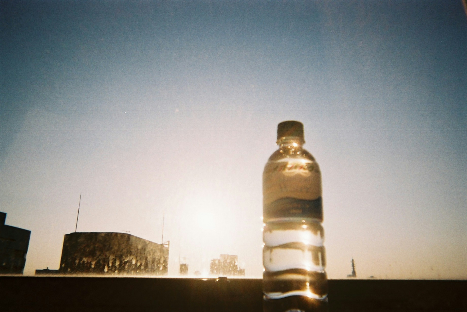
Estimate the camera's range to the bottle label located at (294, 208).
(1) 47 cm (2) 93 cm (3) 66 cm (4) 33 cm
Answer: (4)
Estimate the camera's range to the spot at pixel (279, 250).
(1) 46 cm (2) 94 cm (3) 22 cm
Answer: (1)
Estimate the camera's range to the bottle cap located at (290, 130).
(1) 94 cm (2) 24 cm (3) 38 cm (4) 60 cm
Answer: (3)
